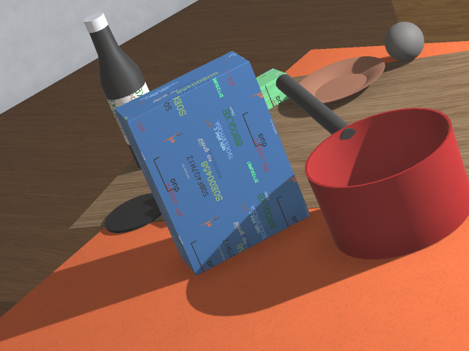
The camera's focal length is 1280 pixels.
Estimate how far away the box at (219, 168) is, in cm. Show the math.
Physical size ≈ 21.9 cm
Opposite edges: (178, 77), (254, 245)
Size in the image = √((254 - 178)² + (245 - 77)²) = 184 px
Depth = focal length × physical size / size in the image = 1280 × 21.9 / 184 = 152.3 cm
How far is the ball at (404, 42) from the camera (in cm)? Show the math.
Physical size ≈ 5.5 cm
Opposite edges: (404, 22), (404, 61)
Size in the image = 61 - 22 = 39 px
Depth = focal length × physical size / size in the image = 1280 × 5.5 / 39 = 180.5 cm
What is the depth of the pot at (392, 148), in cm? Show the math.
Physical size ≈ 17.0 cm
Opposite edges: (307, 176), (452, 129)
Size in the image = √((452 - 307)² + (176 - 129)²) = 152 px
Depth = focal length × physical size / size in the image = 1280 × 17.0 / 152 = 143.2 cm
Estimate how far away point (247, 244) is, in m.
1.525
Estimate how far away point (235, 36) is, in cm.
471.4
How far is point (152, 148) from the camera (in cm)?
144.8
